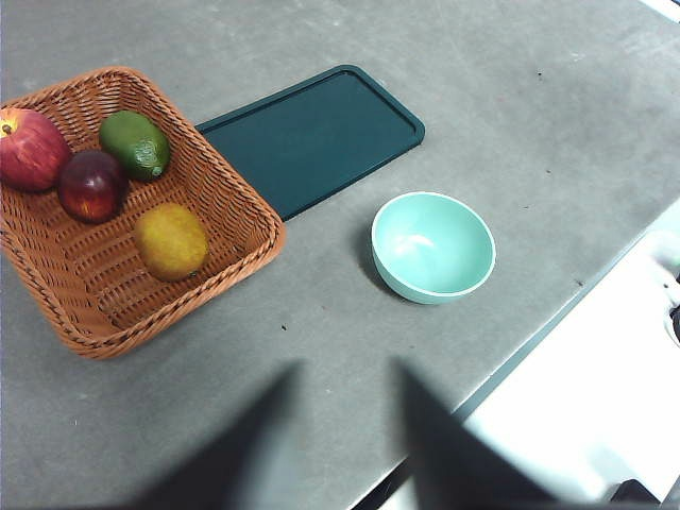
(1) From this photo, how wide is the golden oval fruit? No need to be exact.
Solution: 2 in.
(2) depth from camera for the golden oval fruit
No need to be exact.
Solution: 16 in.
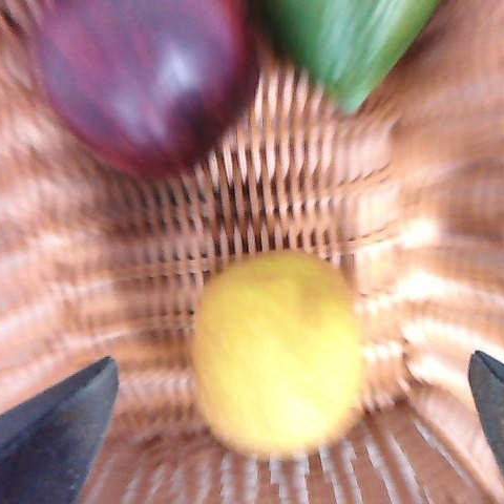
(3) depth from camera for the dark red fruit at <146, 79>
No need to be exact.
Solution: 4 in.
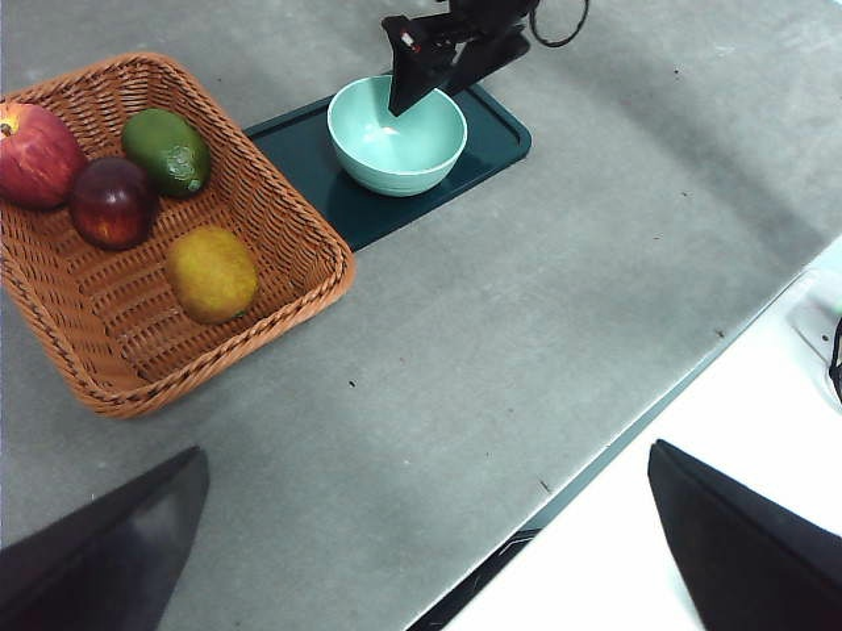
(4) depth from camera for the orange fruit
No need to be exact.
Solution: 16 in.
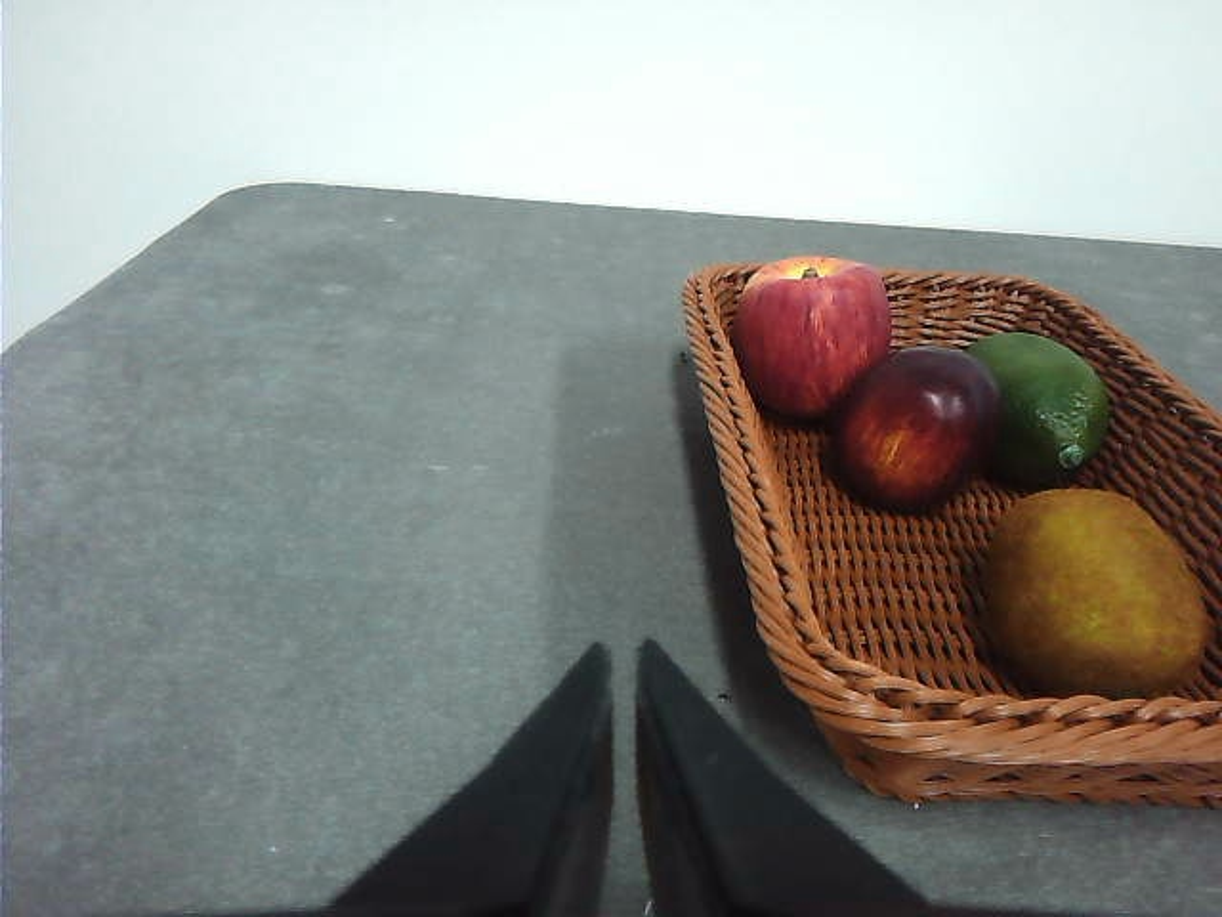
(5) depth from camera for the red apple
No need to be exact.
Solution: 14 in.
